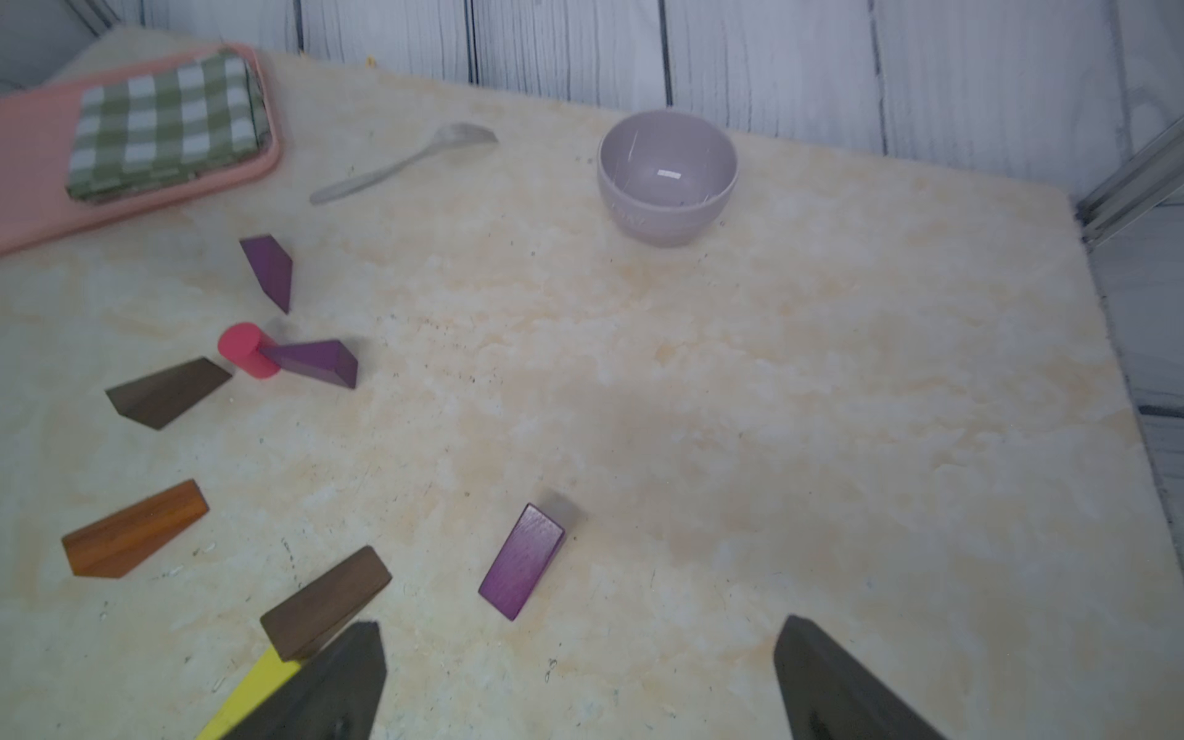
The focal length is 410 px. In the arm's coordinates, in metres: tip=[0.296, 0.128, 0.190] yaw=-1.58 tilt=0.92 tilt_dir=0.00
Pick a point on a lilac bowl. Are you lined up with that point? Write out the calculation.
Lilac bowl: at (668, 165)
Going straight down, the gripper lands at: (589, 619)
Offset right in the image: about 0.068 m
Offset up in the image: about 0.336 m
Image right, in the arm's axes = (cos(yaw), sin(yaw)) = (cos(-1.58), sin(-1.58)) = (-0.009, -1.000)
Image up, in the arm's axes = (-sin(yaw), cos(yaw)) = (1.000, -0.009)
Move = offset right * image right + offset up * image up = 0.068 * (-0.009, -1.000) + 0.336 * (1.000, -0.009) = (0.335, -0.071) m
New position = tip + move = (0.296, 0.128) + (0.335, -0.071) = (0.631, 0.057) m
Length of the move = sqrt(0.335^2 + (-0.071)^2) = 0.342 m
Lined up (within 0.02 m)? 0.342 >= 0.02, so no
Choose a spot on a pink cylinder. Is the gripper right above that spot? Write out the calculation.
Pink cylinder: at (240, 343)
Going straight down, the gripper lands at: (589, 619)
Offset right in the image: about -0.253 m
Offset up in the image: about 0.164 m
Image right, in the arm's axes = (cos(yaw), sin(yaw)) = (cos(-1.58), sin(-1.58)) = (-0.009, -1.000)
Image up, in the arm's axes = (-sin(yaw), cos(yaw)) = (1.000, -0.009)
Move = offset right * image right + offset up * image up = -0.253 * (-0.009, -1.000) + 0.164 * (1.000, -0.009) = (0.166, 0.252) m
New position = tip + move = (0.296, 0.128) + (0.166, 0.252) = (0.462, 0.380) m
Length of the move = sqrt(0.166^2 + 0.252^2) = 0.302 m
Lined up (within 0.02 m)? 0.302 >= 0.02, so no
